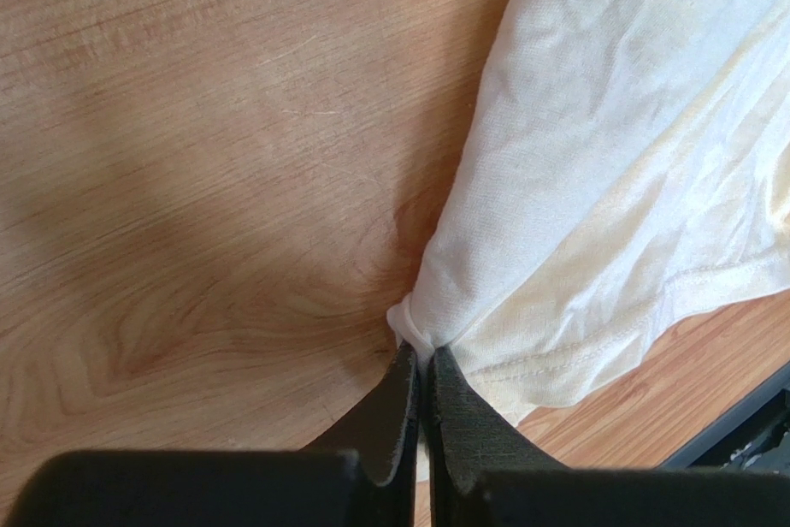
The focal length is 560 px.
- How should I move, left or right, to get my gripper in line with the cloth at x=677, y=78?
- right
- tcp to the cloth at x=677, y=78 along the approach axis, how far
- 63 millimeters
